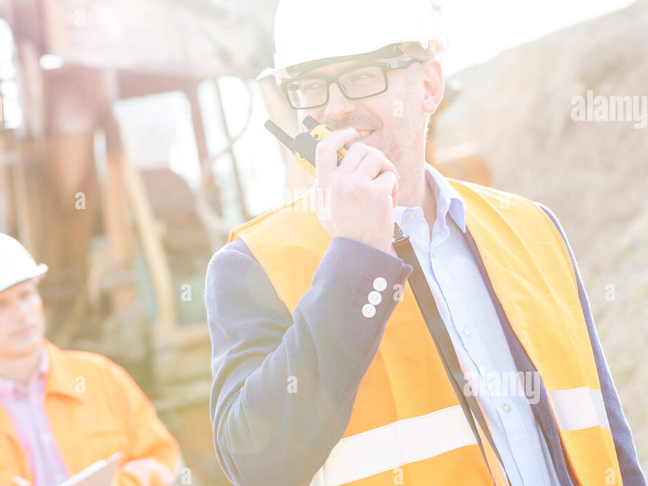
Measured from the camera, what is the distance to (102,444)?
322 cm

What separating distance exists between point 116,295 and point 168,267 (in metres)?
0.71

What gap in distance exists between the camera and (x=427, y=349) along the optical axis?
1.58 m

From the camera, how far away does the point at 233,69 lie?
220 inches

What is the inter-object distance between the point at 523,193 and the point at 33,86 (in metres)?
9.89

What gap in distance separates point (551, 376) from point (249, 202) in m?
6.64

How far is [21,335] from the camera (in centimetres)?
328

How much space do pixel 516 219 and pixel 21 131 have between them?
454cm

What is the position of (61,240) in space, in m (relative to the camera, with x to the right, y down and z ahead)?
(-2.05, -0.02, 6.15)

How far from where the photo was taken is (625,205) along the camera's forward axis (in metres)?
11.5

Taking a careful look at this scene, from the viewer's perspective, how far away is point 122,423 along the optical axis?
3.33 meters

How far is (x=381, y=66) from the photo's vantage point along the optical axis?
1.66 meters

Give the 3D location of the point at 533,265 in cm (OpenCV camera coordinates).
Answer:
(47, 5, 182)

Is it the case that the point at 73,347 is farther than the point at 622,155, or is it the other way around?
the point at 622,155

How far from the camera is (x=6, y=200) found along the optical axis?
19.6ft

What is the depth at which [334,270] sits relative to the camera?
1.38 metres

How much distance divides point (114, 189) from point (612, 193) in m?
8.05

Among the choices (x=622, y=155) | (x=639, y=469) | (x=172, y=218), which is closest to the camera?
(x=639, y=469)

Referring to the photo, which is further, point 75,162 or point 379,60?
point 75,162

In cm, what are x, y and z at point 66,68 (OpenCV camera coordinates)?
(-186, -126, 569)

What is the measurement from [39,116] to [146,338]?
182 centimetres

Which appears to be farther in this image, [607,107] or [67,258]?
[607,107]

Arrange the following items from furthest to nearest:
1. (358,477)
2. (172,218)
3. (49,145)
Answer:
(172,218)
(49,145)
(358,477)
